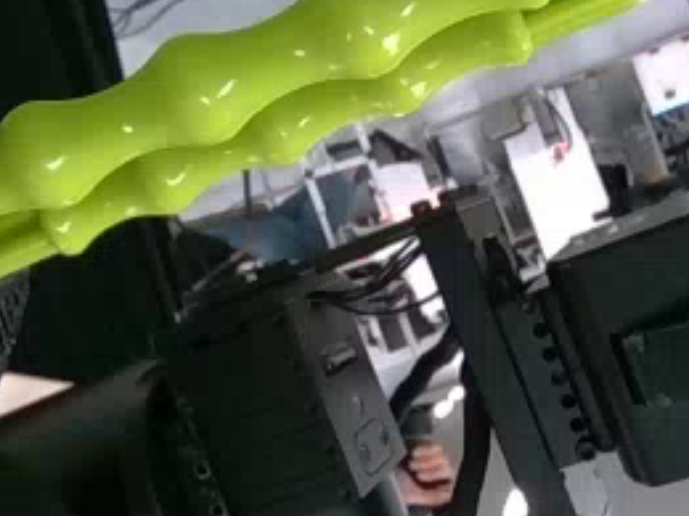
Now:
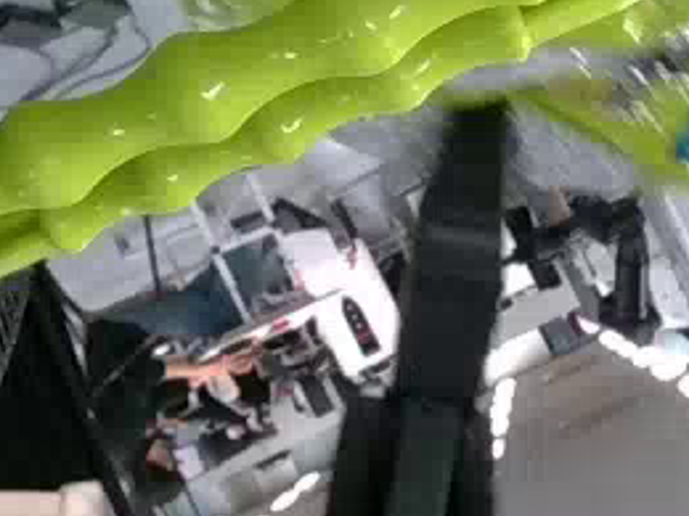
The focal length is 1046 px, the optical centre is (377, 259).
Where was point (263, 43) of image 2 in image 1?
moved
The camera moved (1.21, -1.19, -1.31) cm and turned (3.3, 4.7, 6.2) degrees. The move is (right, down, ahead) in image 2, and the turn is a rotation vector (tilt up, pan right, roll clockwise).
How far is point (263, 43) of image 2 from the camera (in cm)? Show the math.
In image 1: it moved, so can't triangulate
Estimated depth ≈ 13.3 cm
